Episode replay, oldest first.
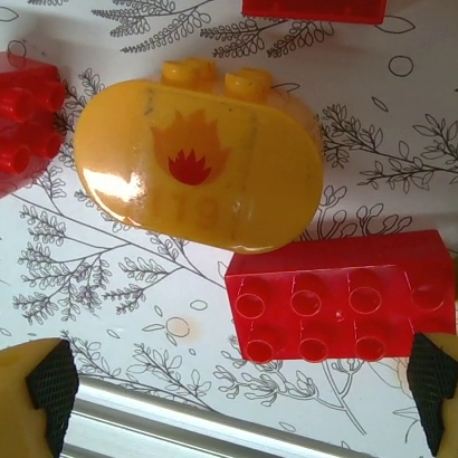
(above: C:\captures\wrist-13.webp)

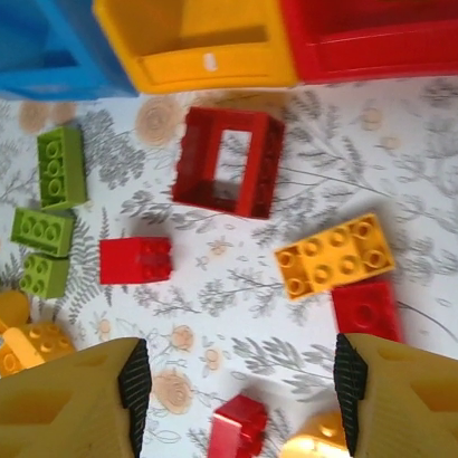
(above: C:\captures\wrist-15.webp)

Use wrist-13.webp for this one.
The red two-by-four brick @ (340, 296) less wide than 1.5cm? no
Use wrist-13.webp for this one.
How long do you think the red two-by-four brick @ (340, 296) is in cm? 6.2
